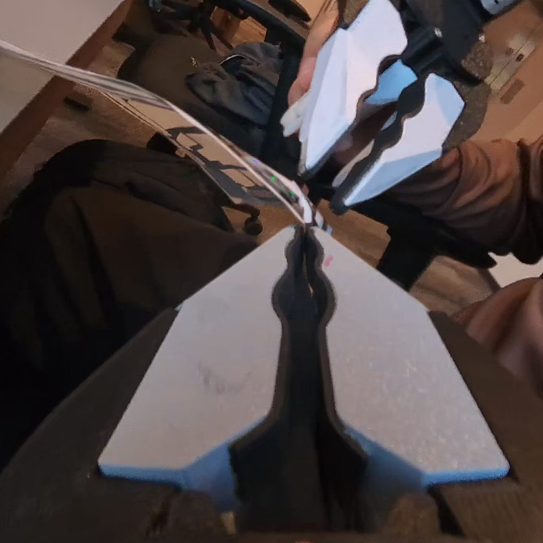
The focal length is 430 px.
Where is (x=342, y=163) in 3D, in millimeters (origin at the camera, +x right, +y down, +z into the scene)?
(45, -65, 257)

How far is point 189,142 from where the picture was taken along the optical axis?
149 mm

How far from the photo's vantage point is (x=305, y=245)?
12.8 cm

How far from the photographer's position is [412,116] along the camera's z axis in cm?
17.9

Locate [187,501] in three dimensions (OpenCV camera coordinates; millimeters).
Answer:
(-11, 32, 61)

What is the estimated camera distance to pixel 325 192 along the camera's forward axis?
314 mm

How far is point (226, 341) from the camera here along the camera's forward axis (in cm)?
8.8

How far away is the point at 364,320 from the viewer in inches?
3.59

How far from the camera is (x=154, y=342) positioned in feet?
0.292

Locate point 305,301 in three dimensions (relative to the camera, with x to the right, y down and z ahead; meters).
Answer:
(0.027, 0.021, 0.314)

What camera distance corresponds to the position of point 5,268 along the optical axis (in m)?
0.340

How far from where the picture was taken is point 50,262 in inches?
13.19
